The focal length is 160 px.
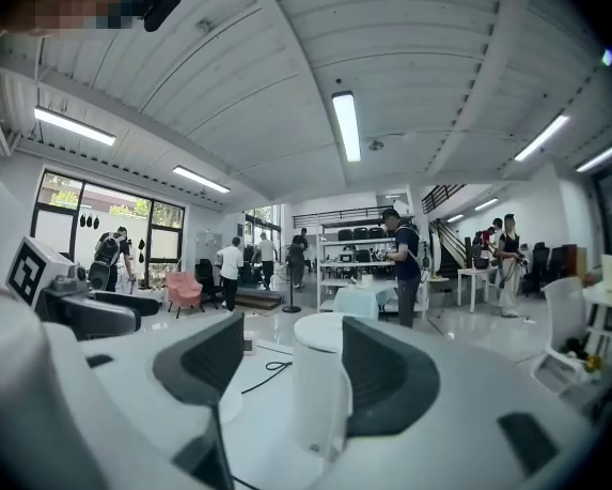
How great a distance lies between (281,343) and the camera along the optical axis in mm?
1970

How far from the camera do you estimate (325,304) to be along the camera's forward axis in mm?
3243

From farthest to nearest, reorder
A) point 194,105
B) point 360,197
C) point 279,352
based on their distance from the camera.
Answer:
point 360,197 > point 194,105 > point 279,352

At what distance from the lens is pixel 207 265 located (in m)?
3.523

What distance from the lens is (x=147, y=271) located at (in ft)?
9.226

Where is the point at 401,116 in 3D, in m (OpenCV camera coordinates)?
(1.274, -1.651, 1.609)

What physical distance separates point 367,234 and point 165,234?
4726mm

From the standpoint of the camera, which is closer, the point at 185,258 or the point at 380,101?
the point at 380,101

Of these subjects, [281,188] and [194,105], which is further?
[281,188]

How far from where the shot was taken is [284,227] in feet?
19.877

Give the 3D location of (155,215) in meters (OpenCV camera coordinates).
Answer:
(-3.660, -0.701, 2.952)

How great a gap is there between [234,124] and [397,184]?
10.852ft

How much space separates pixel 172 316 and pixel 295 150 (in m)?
3.859

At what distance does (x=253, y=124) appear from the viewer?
5.693ft

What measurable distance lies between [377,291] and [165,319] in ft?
12.060

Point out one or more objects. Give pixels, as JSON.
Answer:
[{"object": "kettle", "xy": [316, 394]}]

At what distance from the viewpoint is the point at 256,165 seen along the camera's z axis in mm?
2696

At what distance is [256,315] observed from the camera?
3.000 metres
